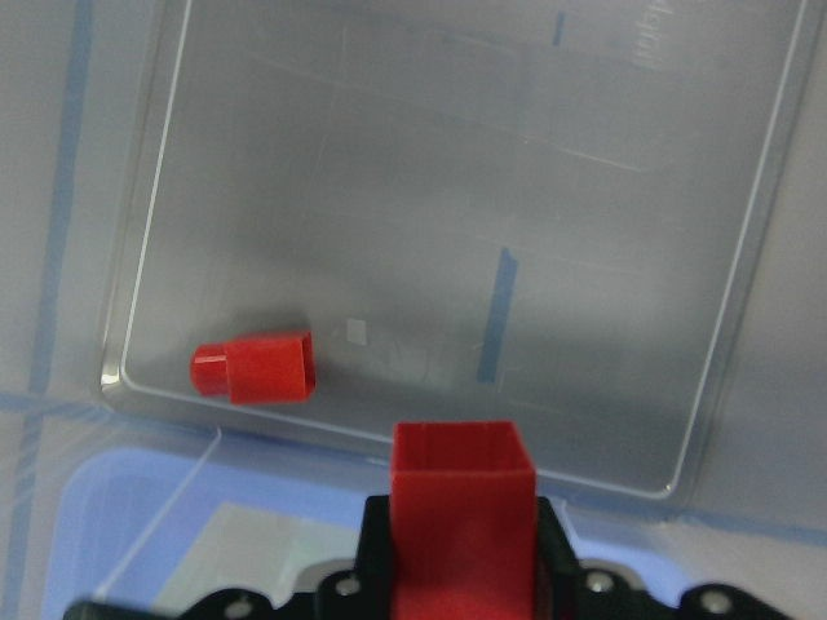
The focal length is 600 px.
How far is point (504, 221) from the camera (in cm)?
31.7
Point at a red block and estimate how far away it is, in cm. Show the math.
Position in the image: (463, 478)
Opposite edges: (390, 520), (535, 520)
Apparent size = 535 − 390 = 145 px
True size ≈ 3.3 cm
Distance from the camera = focal length × true size ÷ apparent size = 600 × 3.3 ÷ 145 = 13.7 cm
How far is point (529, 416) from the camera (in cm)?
32.8
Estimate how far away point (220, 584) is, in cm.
33.3
